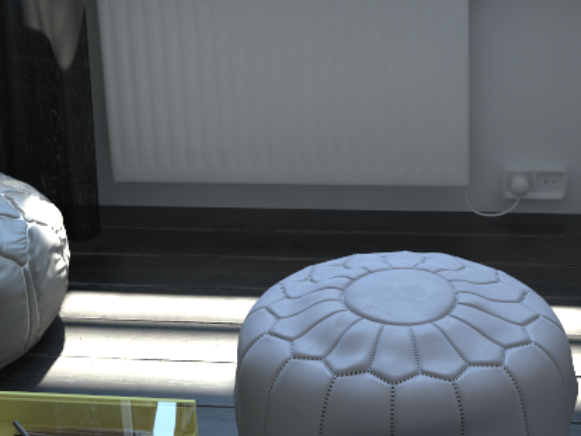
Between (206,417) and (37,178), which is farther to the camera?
(37,178)

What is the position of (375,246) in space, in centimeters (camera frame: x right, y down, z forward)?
(22, 7, 331)

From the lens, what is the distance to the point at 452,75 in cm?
324

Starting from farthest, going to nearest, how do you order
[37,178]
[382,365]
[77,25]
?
1. [37,178]
2. [77,25]
3. [382,365]

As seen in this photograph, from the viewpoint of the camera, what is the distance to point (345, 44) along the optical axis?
325 cm

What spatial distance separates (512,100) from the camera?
334cm

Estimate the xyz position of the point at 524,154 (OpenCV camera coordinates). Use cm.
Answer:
(64, -17, 340)

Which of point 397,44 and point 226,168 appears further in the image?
point 226,168

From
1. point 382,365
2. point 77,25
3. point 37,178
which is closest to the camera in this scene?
point 382,365

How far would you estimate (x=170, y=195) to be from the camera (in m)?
3.59

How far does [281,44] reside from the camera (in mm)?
3266

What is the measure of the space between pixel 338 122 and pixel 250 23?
361 millimetres

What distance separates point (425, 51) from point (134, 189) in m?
0.96

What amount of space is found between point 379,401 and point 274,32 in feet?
4.84

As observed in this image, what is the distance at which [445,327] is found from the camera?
7.01 feet

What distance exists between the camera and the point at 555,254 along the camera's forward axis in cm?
323

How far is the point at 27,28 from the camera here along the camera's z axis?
3.19 metres

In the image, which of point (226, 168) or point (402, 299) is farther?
point (226, 168)

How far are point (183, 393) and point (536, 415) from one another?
0.88 meters

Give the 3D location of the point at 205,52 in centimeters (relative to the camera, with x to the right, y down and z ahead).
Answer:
(-23, -44, 330)

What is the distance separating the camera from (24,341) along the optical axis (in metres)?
2.76

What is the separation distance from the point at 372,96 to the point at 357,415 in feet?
4.69

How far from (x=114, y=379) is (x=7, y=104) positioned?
904mm
